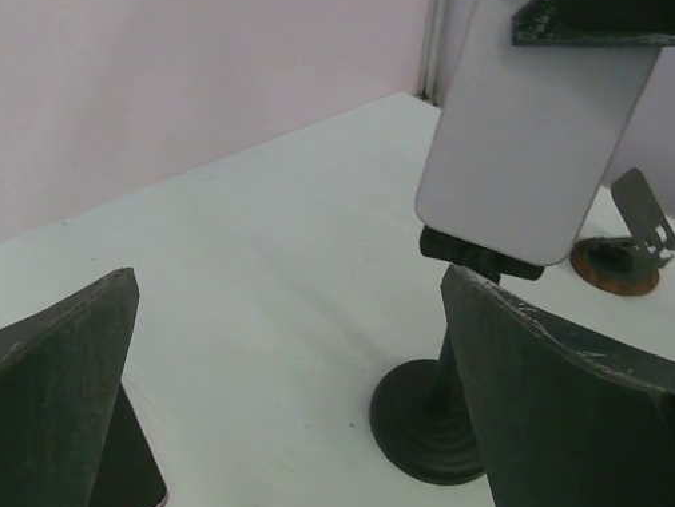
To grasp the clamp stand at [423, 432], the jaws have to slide right.
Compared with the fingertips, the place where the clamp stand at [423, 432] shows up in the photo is lower.
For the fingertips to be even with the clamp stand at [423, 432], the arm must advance 5.1 centimeters.
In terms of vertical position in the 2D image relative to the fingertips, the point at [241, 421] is further down.
